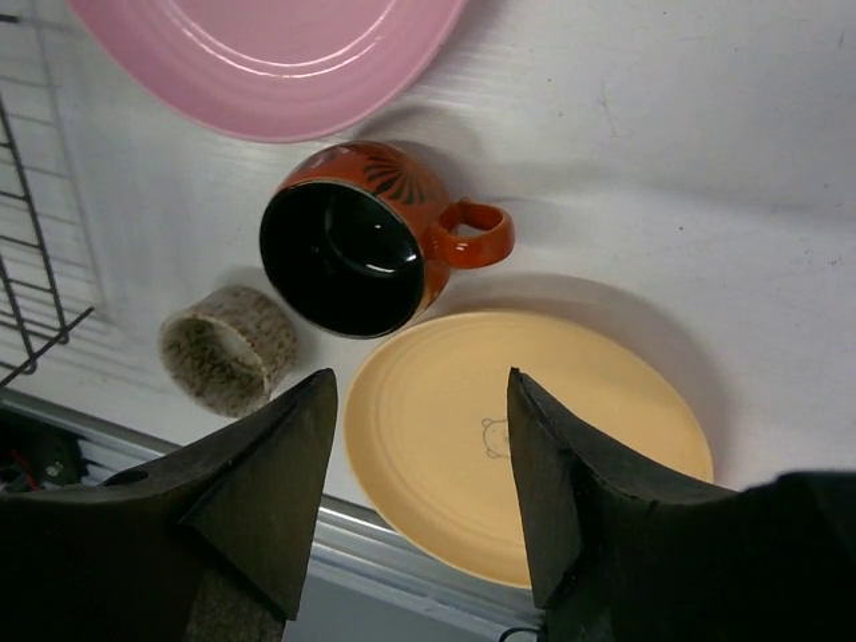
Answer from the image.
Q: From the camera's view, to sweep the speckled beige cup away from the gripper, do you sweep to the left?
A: yes
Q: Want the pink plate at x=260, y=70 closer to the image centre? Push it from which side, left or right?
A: left
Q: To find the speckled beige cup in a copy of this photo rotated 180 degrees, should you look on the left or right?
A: right
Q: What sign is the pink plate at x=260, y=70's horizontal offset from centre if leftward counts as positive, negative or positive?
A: positive
